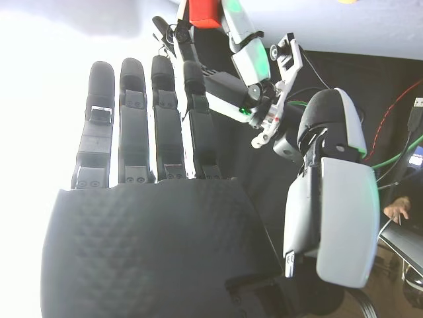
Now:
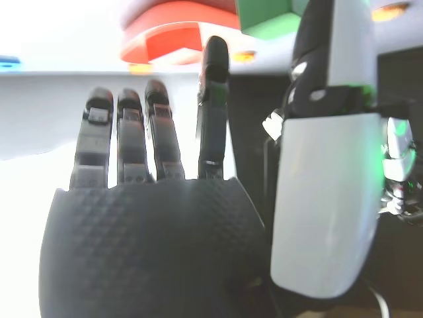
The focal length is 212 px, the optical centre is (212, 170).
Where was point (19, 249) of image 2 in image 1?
out of view
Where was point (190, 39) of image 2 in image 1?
out of view
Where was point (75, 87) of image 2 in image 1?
out of view
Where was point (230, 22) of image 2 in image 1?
out of view
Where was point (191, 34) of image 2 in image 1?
out of view
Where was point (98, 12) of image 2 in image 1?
out of view
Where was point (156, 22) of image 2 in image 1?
out of view
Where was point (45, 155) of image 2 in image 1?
out of view
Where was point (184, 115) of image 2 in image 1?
[150, 41]
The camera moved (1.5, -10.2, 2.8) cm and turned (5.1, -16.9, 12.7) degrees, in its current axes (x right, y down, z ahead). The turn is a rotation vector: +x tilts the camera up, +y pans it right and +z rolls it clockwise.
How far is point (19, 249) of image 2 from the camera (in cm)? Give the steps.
Match in image 1: out of view, so can't triangulate
Depth ≈ 35.1 cm
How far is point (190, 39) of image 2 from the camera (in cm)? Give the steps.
Match in image 1: out of view, so can't triangulate
Depth ≈ 21.1 cm
